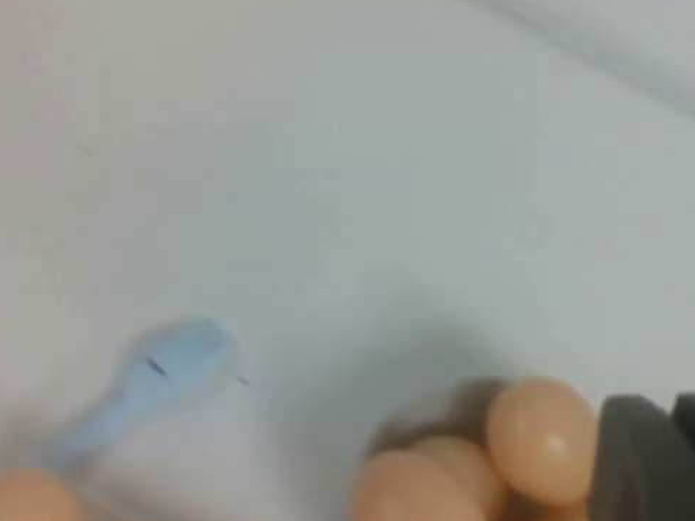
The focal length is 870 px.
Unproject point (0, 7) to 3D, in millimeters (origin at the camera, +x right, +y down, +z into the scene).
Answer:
(-193, -141, 491)

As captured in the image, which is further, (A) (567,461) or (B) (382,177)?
(B) (382,177)

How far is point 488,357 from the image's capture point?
1.319 feet

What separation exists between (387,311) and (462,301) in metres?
0.04

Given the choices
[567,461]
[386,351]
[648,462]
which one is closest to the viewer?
[648,462]

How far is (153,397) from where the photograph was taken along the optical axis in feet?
1.24

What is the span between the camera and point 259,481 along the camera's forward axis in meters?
0.36

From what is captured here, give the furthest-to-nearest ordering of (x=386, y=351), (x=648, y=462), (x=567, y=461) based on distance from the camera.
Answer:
(x=386, y=351) → (x=567, y=461) → (x=648, y=462)

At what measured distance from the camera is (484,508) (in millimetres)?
319

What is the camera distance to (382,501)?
30.3 cm

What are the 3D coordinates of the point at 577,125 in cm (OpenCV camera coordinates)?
(12.4, -7.3, 47.7)

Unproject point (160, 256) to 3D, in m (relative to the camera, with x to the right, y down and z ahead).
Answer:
(-0.090, -0.002, 0.416)

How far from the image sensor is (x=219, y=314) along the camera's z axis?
15.81 inches

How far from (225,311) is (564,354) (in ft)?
0.52

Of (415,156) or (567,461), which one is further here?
(415,156)

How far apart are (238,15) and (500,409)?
11.22 inches

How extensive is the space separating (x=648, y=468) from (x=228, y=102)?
1.313 ft

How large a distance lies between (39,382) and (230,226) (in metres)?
0.12

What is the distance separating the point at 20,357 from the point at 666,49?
0.35 metres

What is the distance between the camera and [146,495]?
36.0 cm

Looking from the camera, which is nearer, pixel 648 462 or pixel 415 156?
pixel 648 462

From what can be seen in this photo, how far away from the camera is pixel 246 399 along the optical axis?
0.38 m

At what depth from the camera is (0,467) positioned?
0.36 metres
